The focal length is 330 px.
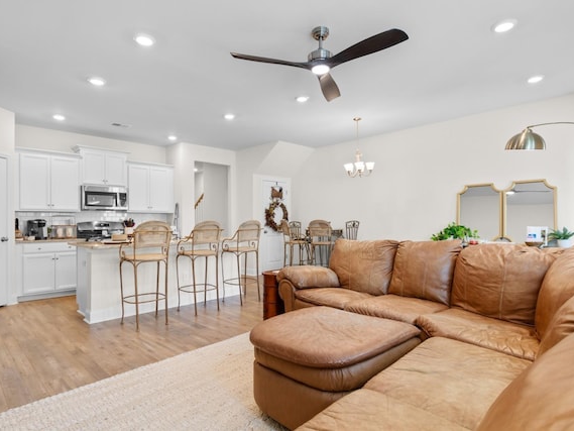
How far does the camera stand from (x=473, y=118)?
509cm

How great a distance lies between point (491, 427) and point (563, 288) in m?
1.50

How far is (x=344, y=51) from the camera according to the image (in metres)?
2.55

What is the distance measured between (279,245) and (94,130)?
14.2 feet

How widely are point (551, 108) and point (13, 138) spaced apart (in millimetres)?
7397

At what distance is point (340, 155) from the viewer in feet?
22.9

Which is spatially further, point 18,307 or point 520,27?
point 18,307

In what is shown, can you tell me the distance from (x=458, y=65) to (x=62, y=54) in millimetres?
3867

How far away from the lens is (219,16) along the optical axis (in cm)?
257

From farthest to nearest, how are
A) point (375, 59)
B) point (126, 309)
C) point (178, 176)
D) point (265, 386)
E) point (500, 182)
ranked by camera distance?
point (178, 176) > point (500, 182) > point (126, 309) > point (375, 59) > point (265, 386)

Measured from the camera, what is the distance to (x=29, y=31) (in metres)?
2.74

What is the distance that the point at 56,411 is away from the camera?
2.06m

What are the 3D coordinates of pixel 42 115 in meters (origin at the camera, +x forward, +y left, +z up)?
(4.89, 3.58, 1.47)

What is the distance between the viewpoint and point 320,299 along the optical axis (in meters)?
2.85

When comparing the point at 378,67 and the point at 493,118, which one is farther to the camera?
the point at 493,118

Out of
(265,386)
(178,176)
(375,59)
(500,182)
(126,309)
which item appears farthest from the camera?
(178,176)

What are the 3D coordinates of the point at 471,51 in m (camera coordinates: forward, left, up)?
(3.15, -1.74, 1.54)

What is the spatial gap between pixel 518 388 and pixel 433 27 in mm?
2892

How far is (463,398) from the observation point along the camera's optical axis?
4.03 feet

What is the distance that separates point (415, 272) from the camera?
2.81m

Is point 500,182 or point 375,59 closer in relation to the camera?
point 375,59

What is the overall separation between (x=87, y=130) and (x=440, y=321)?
20.0ft

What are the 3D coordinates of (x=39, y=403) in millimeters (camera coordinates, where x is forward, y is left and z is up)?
(2143, 1589, -1206)
